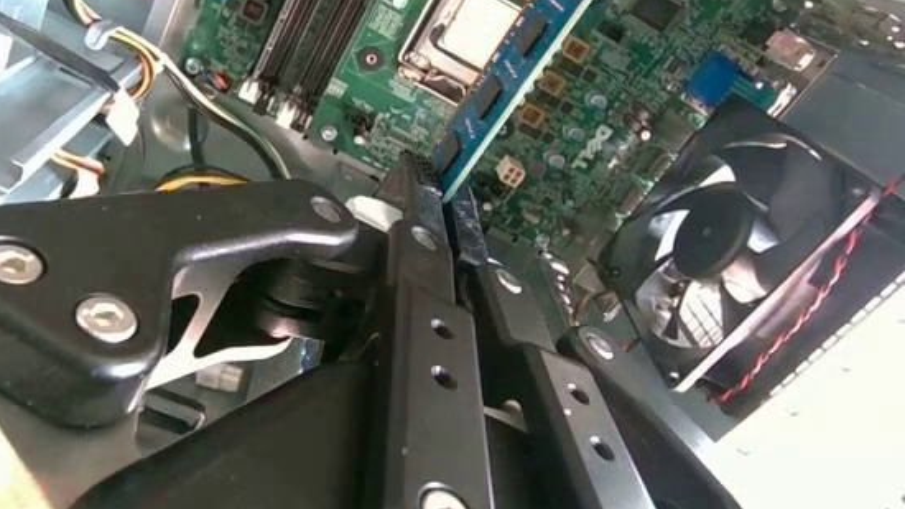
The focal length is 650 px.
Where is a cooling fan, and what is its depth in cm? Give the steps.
Pixel: (716, 264)
Opposite edges: (648, 349), (812, 147)
Apparent size = sqrt((812 - 648)**2 + (349 - 147)**2) = 260 px
True size ~ 9.3 cm
Distance from the camera = focal length * true size / apparent size = 650 * 9.3 / 260 = 23.3 cm
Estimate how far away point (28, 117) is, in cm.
21.8
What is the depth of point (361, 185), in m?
0.35
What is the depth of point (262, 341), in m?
0.11
